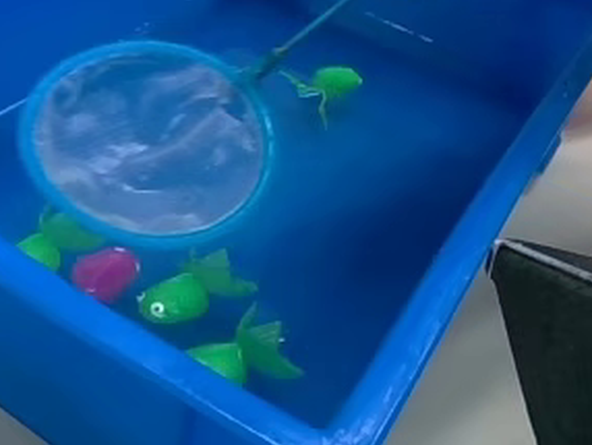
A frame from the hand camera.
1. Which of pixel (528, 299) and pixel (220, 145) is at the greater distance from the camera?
pixel (220, 145)
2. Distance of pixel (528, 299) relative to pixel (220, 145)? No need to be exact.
~171 mm
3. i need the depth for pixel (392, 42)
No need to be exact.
~392 mm
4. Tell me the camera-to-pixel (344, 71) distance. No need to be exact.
~385 mm
